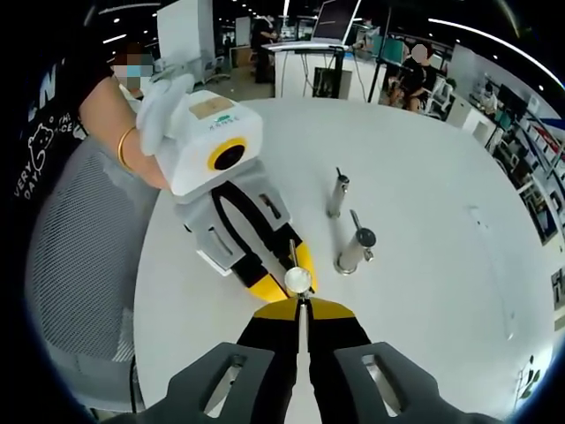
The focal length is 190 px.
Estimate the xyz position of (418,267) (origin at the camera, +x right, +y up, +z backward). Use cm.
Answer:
(15.8, -6.5, -19.6)

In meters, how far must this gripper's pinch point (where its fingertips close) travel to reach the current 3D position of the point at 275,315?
0.045

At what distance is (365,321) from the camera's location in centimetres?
16.2

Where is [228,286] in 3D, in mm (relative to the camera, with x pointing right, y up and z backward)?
(-70, -75, -180)

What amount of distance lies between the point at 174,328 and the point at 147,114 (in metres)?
0.200

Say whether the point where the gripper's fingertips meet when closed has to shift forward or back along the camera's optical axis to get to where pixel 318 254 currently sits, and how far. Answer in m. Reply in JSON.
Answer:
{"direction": "forward", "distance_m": 0.081}

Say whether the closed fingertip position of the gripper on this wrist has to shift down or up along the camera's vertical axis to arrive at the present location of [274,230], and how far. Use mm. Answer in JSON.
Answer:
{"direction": "up", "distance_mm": 49}

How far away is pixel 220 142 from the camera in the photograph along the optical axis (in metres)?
0.089

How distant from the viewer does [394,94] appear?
1539mm

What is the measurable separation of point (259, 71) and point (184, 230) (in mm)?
3556

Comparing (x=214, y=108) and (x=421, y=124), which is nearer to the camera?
(x=214, y=108)

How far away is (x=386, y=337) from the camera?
0.150m

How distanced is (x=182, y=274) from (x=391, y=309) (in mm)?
240

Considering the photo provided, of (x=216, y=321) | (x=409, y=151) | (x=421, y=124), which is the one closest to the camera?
(x=216, y=321)

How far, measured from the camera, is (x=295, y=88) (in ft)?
5.287

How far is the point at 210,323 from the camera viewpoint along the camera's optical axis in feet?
0.509

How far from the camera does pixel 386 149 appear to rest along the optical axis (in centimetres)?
33.8

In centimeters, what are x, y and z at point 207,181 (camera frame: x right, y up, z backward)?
(-5.9, 2.3, -11.6)

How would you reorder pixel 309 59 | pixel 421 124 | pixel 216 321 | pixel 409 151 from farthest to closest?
pixel 309 59 → pixel 421 124 → pixel 409 151 → pixel 216 321

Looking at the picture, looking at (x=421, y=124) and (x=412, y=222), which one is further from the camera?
(x=421, y=124)

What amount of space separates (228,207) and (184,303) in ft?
0.443

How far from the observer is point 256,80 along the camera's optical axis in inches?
107.40

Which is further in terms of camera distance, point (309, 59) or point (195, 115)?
point (309, 59)

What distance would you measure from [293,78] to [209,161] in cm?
195.4

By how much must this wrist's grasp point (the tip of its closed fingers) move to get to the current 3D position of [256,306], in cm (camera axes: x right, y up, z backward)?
(-4.2, -2.9, -4.5)

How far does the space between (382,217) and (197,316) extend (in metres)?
0.259

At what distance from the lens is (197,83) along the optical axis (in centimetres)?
273.3
